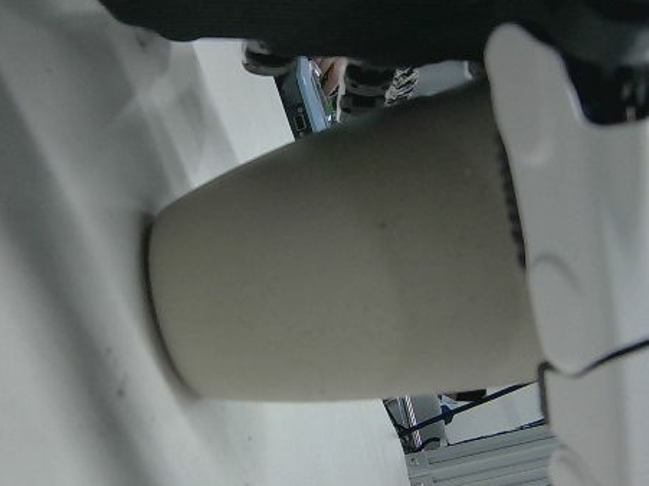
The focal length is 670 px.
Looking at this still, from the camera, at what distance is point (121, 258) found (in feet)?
0.491

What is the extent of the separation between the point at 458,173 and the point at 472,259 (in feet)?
0.054

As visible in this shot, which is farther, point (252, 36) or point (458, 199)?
point (458, 199)

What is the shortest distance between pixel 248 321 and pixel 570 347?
0.074m

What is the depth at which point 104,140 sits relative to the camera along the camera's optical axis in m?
0.158

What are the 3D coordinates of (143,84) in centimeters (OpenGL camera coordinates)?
(-5.5, 4.8, -19.8)

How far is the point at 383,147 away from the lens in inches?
5.25

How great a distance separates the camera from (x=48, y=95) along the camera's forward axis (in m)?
0.135

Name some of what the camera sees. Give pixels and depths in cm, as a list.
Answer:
- cup (336, 265): 13.4 cm

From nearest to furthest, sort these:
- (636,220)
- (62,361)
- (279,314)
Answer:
(636,220) → (62,361) → (279,314)

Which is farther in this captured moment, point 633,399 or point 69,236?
point 69,236

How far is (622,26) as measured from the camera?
0.068 metres

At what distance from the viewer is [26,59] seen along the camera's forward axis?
5.13 inches

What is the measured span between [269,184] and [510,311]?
0.056 meters

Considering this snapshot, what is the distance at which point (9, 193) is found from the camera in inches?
4.38

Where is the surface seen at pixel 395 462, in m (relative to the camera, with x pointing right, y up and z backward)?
(0.067, -0.209, -0.641)

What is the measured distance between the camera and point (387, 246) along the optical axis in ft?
0.429

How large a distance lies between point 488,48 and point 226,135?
0.222m
